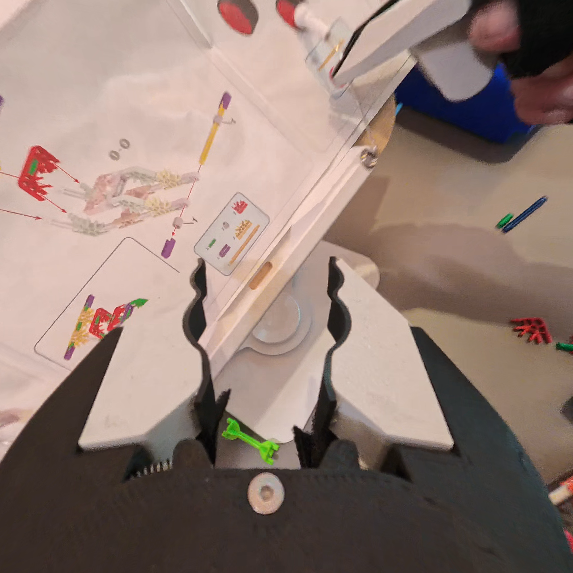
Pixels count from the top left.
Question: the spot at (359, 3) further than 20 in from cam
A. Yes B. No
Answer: B.

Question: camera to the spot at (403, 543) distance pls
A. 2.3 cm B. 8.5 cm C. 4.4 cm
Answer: C.

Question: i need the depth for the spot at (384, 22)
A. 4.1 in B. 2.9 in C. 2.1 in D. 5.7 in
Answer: D.

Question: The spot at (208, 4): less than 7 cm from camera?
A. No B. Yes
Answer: A.

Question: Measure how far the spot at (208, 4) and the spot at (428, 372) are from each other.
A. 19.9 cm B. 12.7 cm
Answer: A.

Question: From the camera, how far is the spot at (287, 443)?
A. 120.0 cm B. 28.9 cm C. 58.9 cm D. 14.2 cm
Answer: B.

